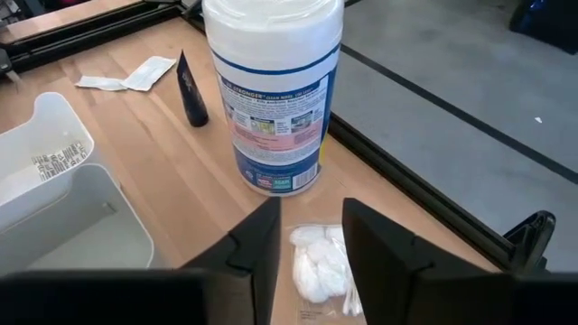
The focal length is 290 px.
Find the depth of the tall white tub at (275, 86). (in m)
0.214
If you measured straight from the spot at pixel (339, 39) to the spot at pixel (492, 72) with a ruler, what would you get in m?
2.123
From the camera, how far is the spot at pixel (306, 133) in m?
0.267
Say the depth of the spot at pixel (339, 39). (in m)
0.222
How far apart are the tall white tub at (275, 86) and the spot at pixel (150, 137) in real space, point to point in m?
0.269
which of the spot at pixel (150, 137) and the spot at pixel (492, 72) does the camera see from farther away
spot at pixel (492, 72)
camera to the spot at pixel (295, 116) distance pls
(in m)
0.243
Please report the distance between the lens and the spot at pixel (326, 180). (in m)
0.364
